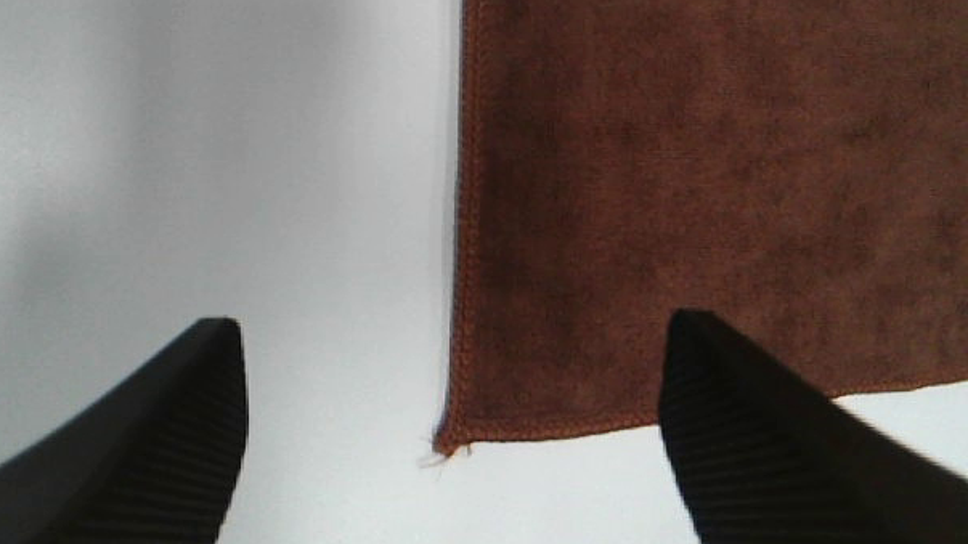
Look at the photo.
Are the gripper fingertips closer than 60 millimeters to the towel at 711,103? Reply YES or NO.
NO.
